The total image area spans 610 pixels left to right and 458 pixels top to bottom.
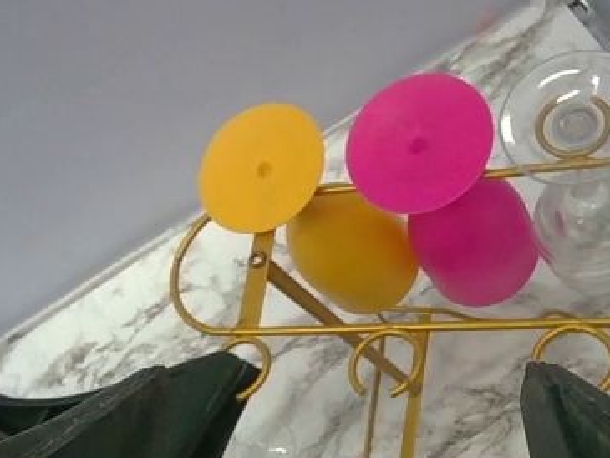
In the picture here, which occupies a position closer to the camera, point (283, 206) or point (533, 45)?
point (283, 206)

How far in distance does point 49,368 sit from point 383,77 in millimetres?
541

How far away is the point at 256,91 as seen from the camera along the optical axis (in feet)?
2.375

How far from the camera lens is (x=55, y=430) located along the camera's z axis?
107 mm

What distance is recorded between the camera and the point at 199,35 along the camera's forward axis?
0.650m

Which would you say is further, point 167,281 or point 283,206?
point 167,281

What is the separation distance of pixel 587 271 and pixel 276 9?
40.7 cm

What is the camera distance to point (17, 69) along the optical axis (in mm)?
615

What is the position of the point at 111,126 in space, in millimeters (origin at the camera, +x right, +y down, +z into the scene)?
(-193, -102, 696)

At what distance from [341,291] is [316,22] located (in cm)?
34.3

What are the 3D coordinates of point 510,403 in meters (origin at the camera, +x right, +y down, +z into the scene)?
(0.187, 0.158, 0.569)

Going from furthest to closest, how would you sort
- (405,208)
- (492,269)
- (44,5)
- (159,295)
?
(159,295) > (44,5) > (492,269) > (405,208)

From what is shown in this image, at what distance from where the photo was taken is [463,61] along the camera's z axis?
744mm

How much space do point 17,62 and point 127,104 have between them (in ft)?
0.347

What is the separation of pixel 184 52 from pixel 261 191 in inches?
13.83

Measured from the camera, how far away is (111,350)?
80.3 cm

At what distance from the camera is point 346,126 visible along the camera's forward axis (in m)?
0.782

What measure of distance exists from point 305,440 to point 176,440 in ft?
1.268

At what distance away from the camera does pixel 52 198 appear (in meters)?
0.746

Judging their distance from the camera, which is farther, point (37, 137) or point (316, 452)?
point (37, 137)

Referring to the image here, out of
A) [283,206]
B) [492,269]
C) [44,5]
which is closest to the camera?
[283,206]

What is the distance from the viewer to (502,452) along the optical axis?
0.555 metres

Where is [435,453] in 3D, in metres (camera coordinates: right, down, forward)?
(0.120, 0.208, 0.581)
